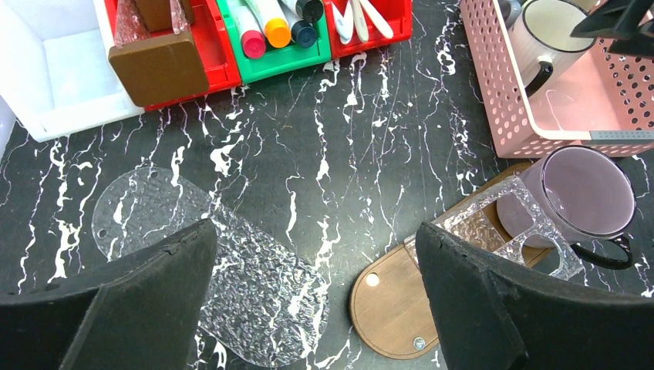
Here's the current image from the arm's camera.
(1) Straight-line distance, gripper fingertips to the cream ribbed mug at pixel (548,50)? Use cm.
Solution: 38.6 centimetres.
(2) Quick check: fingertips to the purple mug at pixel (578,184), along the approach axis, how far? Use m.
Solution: 0.143 metres.
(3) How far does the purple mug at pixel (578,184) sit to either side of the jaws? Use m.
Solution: 0.273 metres to the right.
